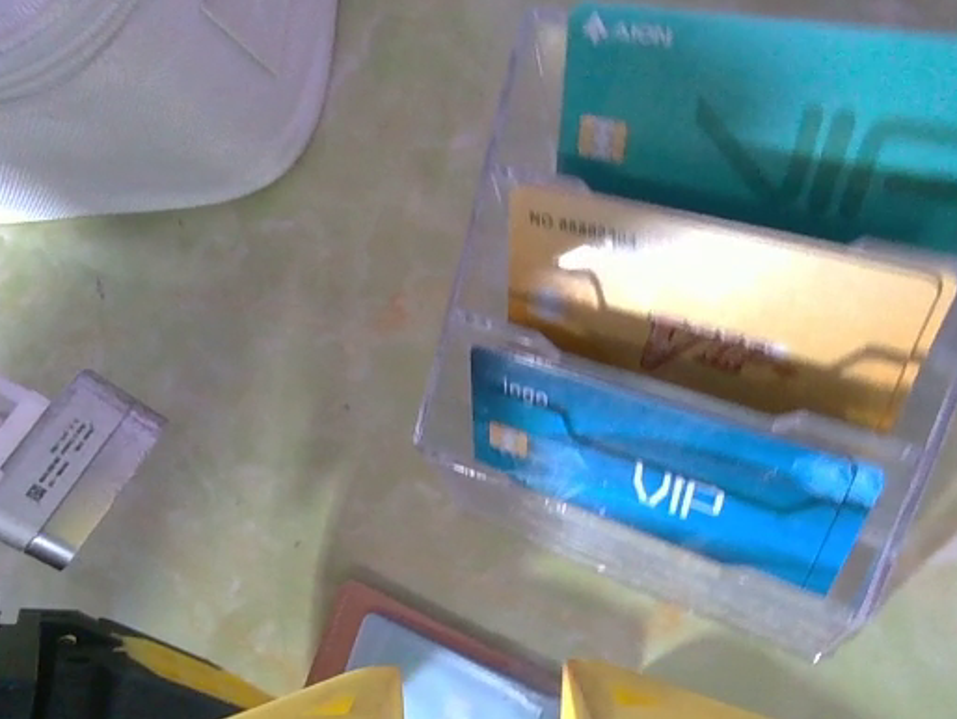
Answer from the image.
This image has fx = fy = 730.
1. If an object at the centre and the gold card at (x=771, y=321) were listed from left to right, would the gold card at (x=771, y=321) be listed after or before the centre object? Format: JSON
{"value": "after"}
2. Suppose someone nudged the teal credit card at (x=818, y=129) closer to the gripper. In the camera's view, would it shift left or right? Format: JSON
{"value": "left"}
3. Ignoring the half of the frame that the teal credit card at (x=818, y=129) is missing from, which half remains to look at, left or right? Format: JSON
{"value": "right"}
